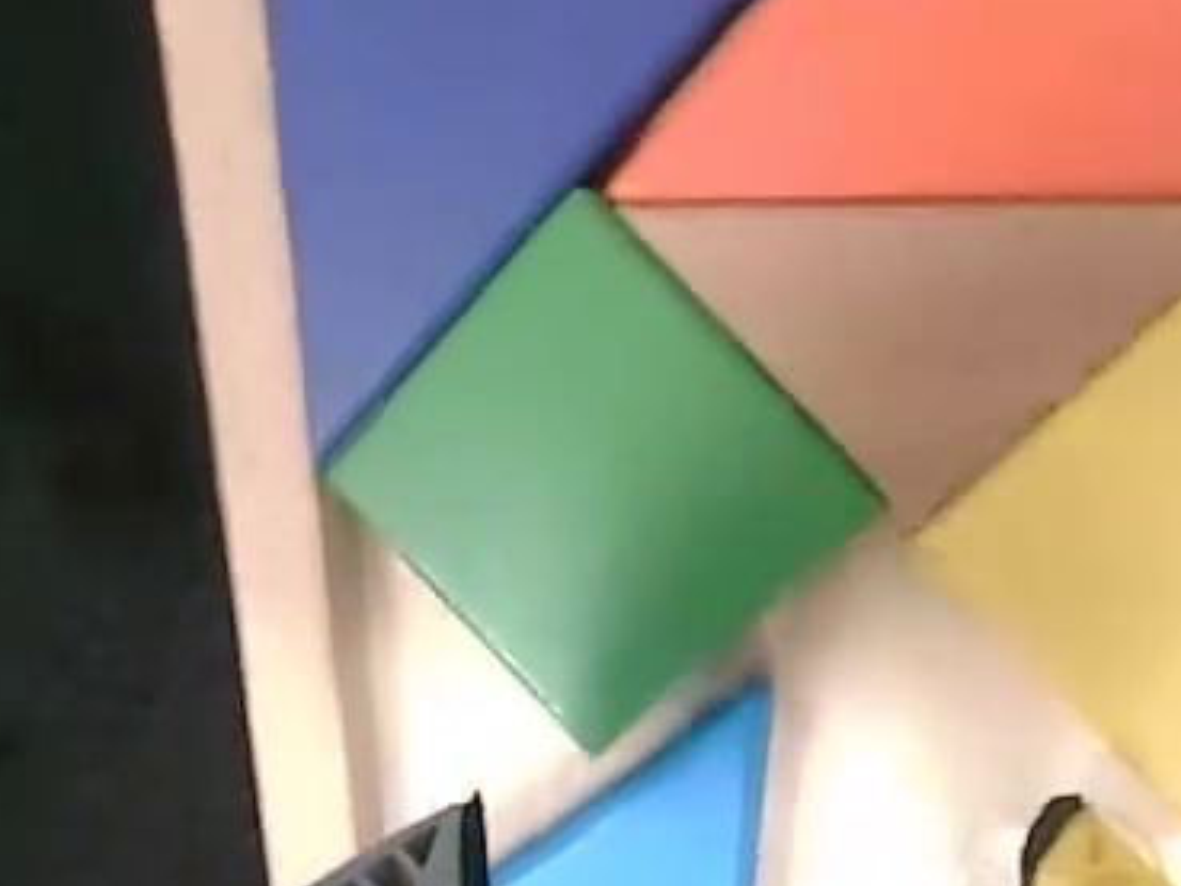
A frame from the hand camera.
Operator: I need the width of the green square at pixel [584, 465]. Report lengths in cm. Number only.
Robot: 3.8
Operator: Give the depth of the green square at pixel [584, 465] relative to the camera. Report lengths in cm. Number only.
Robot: 13.0
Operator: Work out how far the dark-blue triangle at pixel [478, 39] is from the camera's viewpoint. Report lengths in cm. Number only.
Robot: 12.1
